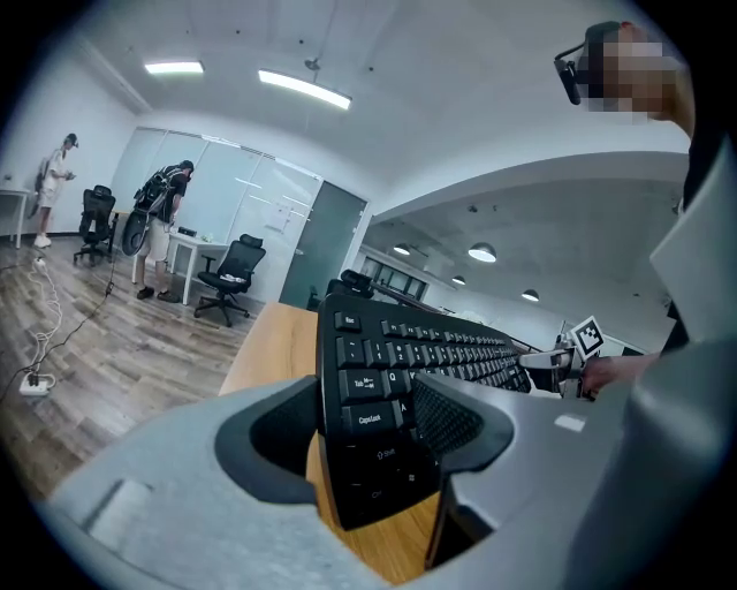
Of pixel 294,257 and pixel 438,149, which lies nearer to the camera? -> pixel 438,149
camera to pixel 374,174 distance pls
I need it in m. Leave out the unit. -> 2.92
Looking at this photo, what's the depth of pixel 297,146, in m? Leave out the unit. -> 2.34
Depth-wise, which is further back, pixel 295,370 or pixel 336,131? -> pixel 336,131
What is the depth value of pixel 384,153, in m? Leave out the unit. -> 2.68
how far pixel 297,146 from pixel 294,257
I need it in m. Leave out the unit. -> 1.95
